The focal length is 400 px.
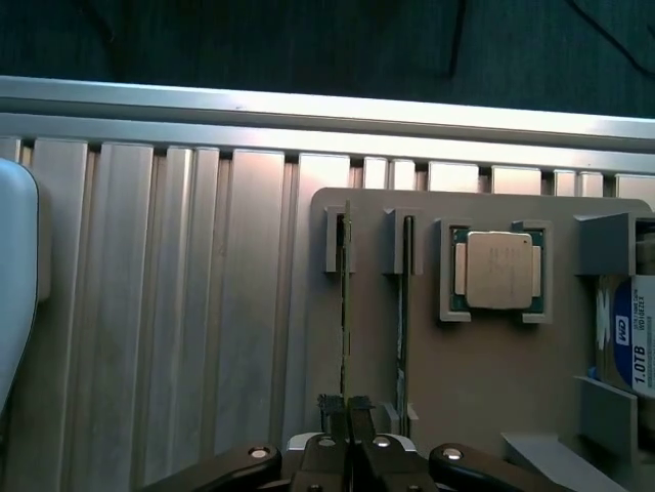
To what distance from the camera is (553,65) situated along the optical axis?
115.2 centimetres

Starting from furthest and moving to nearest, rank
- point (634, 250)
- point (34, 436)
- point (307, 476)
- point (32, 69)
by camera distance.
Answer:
1. point (32, 69)
2. point (34, 436)
3. point (634, 250)
4. point (307, 476)

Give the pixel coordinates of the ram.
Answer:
[345,308]

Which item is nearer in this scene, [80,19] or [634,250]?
[634,250]

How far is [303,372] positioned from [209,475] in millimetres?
159

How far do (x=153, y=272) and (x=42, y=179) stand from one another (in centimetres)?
8.7

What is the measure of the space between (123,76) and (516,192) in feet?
3.791

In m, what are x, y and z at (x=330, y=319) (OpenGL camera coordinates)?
(0.002, -0.040, -0.235)

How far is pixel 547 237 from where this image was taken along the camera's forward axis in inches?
8.95

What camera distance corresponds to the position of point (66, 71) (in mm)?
1077

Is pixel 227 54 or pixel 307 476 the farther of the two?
pixel 227 54

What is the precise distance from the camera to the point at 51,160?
0.240 metres

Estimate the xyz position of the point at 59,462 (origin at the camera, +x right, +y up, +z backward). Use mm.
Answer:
(-154, -123, -231)

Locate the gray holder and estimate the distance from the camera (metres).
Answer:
(490,391), 0.233 metres

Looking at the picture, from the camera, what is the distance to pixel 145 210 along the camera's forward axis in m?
0.241

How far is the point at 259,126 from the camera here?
24.9cm

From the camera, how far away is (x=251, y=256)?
0.241m

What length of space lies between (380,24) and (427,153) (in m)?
1.058

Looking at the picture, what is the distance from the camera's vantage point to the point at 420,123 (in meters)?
0.250
